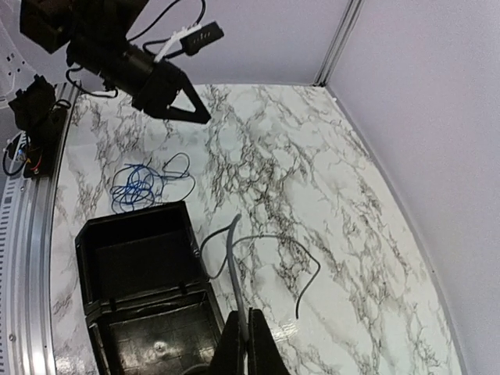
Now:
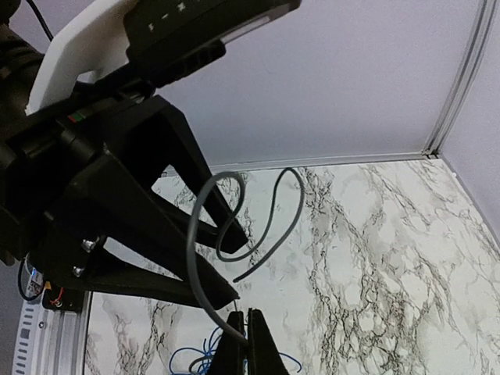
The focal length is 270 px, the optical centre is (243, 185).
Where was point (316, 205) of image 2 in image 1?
[214, 106]
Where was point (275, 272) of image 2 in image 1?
[183, 141]
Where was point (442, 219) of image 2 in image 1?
[314, 122]
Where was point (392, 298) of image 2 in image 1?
[265, 161]
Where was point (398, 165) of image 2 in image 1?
[283, 87]
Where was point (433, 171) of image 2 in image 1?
[314, 94]
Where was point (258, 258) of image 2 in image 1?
[172, 133]
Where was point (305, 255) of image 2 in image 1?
[203, 132]
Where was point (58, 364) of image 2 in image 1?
[34, 212]
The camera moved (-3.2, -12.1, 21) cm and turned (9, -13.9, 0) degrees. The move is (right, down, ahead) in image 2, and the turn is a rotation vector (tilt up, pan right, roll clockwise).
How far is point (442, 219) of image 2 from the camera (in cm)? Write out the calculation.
Same point in image 1: (314, 122)
Lens distortion: too large to triangulate
Depth by eye ≈ 39.7 cm
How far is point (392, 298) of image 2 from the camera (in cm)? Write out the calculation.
Same point in image 1: (265, 161)
Lens distortion: too large to triangulate
Depth by eye ≈ 31.0 cm
